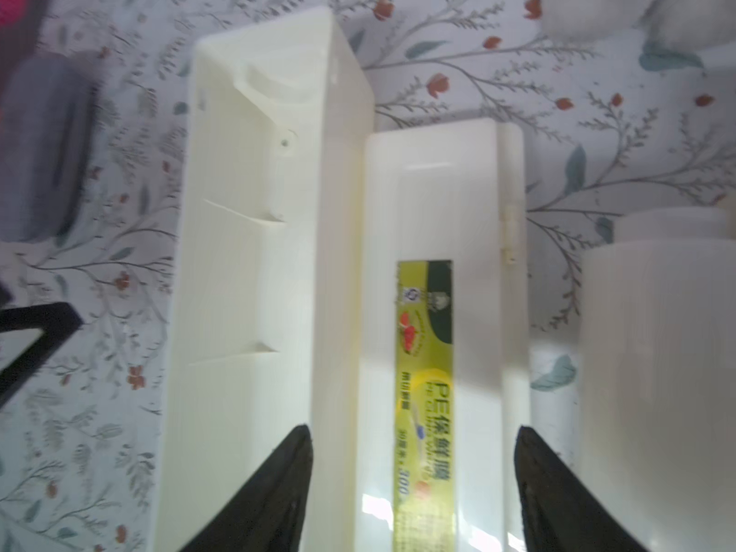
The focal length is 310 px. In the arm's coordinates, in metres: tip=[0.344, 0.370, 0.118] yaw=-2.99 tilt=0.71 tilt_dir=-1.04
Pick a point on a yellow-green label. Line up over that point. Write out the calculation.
Yellow-green label: at (424, 504)
Where the gripper would land: (451, 406)
Gap right in the picture: about -0.014 m
Gap up in the picture: about -0.043 m
Picture right, in the arm's axes = (cos(yaw), sin(yaw)) = (cos(-2.99), sin(-2.99)) = (-0.989, -0.151)
Picture up, in the arm's axes = (-sin(yaw), cos(yaw)) = (0.151, -0.989)
Move = gap right * picture right + gap up * picture up = -0.014 * (-0.989, -0.151) + (-0.043) * (0.151, -0.989) = (0.007, 0.045) m
Target = tip + move = (0.344, 0.370) + (0.007, 0.045) = (0.351, 0.415) m
Length of the move = sqrt(0.007^2 + 0.045^2) = 0.046 m
Already lined up (within 0.02 m)? 0.046 >= 0.02, so no
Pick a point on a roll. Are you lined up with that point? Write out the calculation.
Roll: at (679, 457)
Where the gripper would land: (451, 406)
Gap right in the picture: about 0.086 m
Gap up in the picture: about -0.008 m
Picture right, in the arm's axes = (cos(yaw), sin(yaw)) = (cos(-2.99), sin(-2.99)) = (-0.989, -0.151)
Picture up, in the arm's axes = (-sin(yaw), cos(yaw)) = (0.151, -0.989)
Move = gap right * picture right + gap up * picture up = 0.086 * (-0.989, -0.151) + (-0.008) * (0.151, -0.989) = (-0.086, -0.005) m
Target = tip + move = (0.344, 0.370) + (-0.086, -0.005) = (0.258, 0.365) m
Length of the move = sqrt((-0.086)^2 + (-0.005)^2) = 0.086 m
Lined up (within 0.02 m)? 0.086 >= 0.02, so no
